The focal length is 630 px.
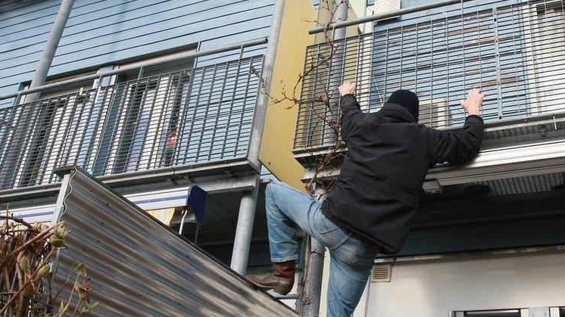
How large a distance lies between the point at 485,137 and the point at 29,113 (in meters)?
5.14

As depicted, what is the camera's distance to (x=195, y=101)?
293 inches

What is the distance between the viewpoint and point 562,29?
4.80m

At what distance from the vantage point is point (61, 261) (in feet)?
9.27

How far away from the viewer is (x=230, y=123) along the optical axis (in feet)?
20.9

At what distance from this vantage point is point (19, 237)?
8.76 feet

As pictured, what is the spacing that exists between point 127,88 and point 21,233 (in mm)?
4215

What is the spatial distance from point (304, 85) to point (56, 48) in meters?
4.64

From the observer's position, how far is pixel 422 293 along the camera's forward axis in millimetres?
5184

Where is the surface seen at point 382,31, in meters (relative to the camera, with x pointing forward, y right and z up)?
(5.42, 0.86, 1.09)

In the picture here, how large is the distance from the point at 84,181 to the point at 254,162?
2311mm

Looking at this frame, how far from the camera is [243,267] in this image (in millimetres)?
4898

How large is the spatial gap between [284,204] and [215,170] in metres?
1.54

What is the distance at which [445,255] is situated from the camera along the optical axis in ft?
17.2

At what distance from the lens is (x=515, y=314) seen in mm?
4837

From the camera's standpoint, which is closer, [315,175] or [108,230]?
[108,230]

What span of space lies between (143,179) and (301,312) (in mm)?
2209

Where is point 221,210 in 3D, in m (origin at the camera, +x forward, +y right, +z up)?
(5.92, -0.55, -0.49)

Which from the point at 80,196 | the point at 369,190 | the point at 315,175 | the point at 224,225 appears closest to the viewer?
the point at 80,196

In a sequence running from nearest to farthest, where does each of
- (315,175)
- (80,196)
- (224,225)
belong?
(80,196)
(315,175)
(224,225)

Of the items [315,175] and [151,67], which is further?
[151,67]

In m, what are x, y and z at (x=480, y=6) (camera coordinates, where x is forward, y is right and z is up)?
(6.32, 2.03, 1.56)

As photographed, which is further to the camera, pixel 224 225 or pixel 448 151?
pixel 224 225
